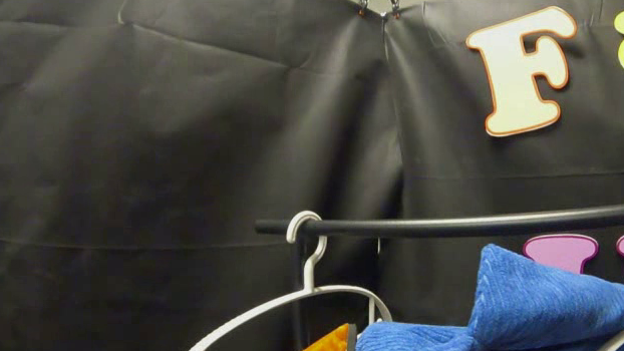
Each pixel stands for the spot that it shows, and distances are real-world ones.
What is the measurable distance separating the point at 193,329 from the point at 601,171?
758 millimetres

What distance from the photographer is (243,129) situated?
530 millimetres

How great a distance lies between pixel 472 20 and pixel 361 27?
0.32 m

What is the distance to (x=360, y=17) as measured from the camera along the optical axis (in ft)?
2.83

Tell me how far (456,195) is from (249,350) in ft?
1.79

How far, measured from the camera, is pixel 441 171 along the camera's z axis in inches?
27.08

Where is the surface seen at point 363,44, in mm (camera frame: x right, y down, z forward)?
(134, -419, 826)

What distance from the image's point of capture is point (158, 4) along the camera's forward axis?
47.2cm

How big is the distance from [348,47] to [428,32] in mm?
254

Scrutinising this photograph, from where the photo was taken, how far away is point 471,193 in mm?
625

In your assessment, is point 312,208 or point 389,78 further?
point 389,78

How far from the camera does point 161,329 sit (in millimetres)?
370

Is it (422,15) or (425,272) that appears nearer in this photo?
(425,272)

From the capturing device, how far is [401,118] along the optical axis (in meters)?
0.80

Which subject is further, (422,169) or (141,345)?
(422,169)

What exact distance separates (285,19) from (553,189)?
2.336ft

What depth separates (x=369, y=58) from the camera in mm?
823

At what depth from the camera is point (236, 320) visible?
230 millimetres

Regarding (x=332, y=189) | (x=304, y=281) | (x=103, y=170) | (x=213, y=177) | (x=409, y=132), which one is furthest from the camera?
(x=409, y=132)

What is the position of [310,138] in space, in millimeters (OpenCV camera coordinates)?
(-4, -80, 617)

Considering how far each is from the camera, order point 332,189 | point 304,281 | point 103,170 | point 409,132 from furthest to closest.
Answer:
point 409,132 → point 332,189 → point 103,170 → point 304,281

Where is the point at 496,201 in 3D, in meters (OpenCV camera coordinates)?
(0.376, 0.061, 0.579)

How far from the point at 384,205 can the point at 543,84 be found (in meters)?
0.47
